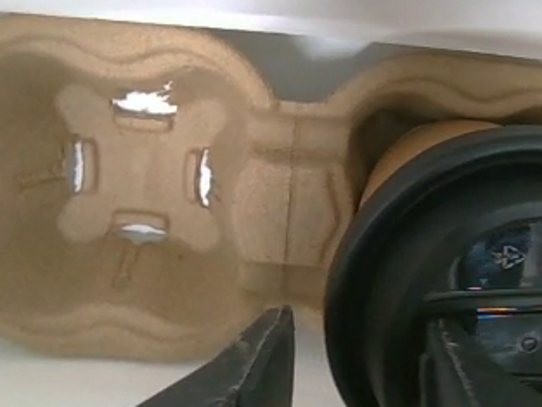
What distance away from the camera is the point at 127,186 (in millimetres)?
255

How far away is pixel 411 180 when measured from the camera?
0.439 ft

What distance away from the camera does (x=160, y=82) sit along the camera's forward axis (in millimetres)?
210

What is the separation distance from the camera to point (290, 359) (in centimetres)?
14.3

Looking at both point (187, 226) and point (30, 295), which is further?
point (187, 226)

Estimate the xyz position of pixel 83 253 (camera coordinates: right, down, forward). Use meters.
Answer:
(-0.063, 0.018, 0.244)

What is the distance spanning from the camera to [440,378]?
11.3 cm

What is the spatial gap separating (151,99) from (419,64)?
92 mm

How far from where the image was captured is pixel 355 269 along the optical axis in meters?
0.139

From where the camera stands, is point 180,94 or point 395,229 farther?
point 180,94

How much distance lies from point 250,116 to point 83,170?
0.260 feet

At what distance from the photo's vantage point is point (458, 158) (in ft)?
0.432

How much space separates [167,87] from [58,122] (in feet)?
0.149

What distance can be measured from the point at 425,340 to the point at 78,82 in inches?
5.44

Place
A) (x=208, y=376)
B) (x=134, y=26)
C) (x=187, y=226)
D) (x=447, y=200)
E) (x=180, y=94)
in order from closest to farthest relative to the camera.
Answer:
(x=208, y=376)
(x=447, y=200)
(x=134, y=26)
(x=180, y=94)
(x=187, y=226)

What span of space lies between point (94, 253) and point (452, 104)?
0.133m

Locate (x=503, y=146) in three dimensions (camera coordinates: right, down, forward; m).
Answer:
(0.046, -0.011, 0.130)

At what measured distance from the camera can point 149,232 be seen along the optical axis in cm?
25.4

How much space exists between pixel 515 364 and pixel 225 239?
4.51 inches

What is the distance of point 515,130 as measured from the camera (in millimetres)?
132

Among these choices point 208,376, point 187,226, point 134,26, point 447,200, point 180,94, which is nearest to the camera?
point 208,376

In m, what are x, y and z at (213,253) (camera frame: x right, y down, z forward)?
(-0.019, 0.017, 0.234)

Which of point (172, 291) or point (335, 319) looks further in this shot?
point (172, 291)
